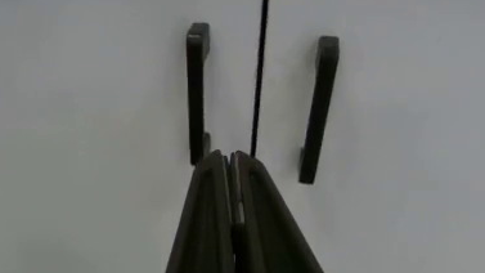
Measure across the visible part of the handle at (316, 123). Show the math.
Physical size ~ 10.2 cm
Opposite edges: (308, 183), (330, 36)
Size in the image = sqrt((330 - 308)**2 + (183 - 36)**2) = 149 px
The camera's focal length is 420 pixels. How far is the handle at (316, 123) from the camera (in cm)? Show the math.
Distance from the camera = focal length * physical size / size in the image = 420 * 10.2 / 149 = 28.8 cm
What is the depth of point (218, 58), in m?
0.292
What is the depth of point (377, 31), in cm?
26.2
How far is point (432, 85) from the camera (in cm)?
27.6
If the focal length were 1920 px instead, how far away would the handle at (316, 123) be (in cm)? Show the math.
Distance from the camera = focal length * physical size / size in the image = 1920 * 10.2 / 149 = 131.4 cm
